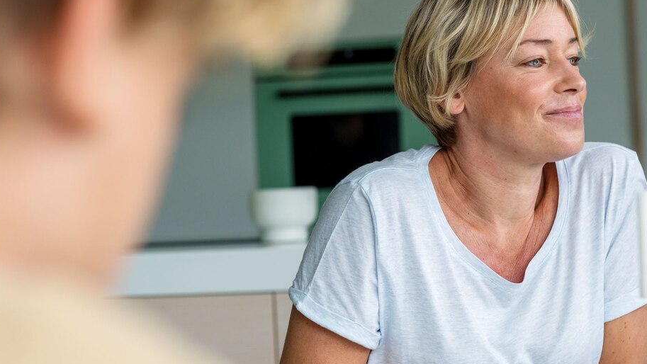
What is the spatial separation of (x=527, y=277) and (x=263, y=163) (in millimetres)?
2350

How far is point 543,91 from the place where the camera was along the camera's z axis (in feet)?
4.58

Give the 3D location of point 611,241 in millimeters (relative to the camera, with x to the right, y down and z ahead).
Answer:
(480, 98, 1410)

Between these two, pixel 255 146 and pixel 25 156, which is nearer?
pixel 25 156

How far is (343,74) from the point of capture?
11.5ft

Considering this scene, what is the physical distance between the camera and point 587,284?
53.4 inches

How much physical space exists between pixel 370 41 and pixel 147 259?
1.42m

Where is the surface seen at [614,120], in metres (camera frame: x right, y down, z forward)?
(1.15, -0.24, 3.34)

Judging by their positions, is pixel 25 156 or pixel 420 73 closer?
pixel 25 156

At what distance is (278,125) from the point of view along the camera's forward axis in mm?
3581

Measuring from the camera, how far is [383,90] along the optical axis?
348 centimetres

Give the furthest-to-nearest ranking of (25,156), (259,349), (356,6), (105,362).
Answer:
1. (356,6)
2. (259,349)
3. (25,156)
4. (105,362)

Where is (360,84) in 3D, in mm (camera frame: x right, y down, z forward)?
(151, -400, 3478)

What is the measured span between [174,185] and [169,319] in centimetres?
115

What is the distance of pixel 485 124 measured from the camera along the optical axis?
57.0 inches

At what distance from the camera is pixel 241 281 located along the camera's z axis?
2.54 metres

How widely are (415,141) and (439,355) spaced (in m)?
2.27

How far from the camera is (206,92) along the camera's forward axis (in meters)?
0.34

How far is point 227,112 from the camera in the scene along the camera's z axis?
11.6 feet

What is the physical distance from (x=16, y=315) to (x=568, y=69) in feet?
4.28

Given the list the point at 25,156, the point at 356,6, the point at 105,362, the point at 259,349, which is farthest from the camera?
the point at 356,6

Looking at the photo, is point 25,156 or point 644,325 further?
point 644,325

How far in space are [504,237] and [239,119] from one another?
89.6 inches
